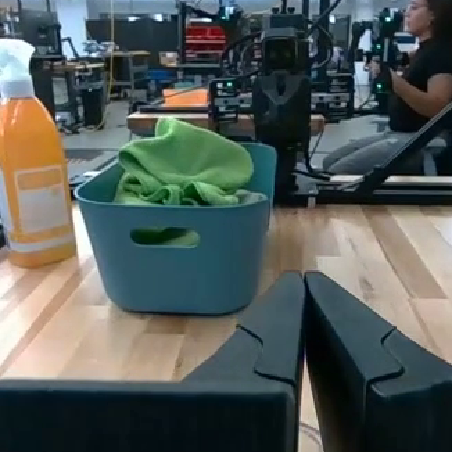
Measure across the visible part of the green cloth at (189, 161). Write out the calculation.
Physical size: about 14.9 cm
Edge pixels: (119, 161), (251, 161)
Size in pixels = 251 - 119 = 132 px
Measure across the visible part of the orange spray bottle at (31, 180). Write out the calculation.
Physical size: about 25.4 cm
Edge pixels: (4, 39), (47, 263)
Size in pixels = sqrt((47 - 4)^2 + (263 - 39)^2) = 228 px
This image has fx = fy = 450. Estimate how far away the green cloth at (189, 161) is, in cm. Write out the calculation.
Distance from the camera = focal length * physical size / size in pixels = 450 * 14.9 / 132 = 50.8 cm
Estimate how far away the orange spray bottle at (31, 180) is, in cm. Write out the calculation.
Distance from the camera = focal length * physical size / size in pixels = 450 * 25.4 / 228 = 50.1 cm
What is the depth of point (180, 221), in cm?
38.3
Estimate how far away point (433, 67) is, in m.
2.10
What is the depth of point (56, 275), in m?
0.52
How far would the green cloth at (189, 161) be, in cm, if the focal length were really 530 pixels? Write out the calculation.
Distance from the camera = focal length * physical size / size in pixels = 530 * 14.9 / 132 = 59.8 cm
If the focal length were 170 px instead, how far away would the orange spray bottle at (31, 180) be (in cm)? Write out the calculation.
Distance from the camera = focal length * physical size / size in pixels = 170 * 25.4 / 228 = 18.9 cm
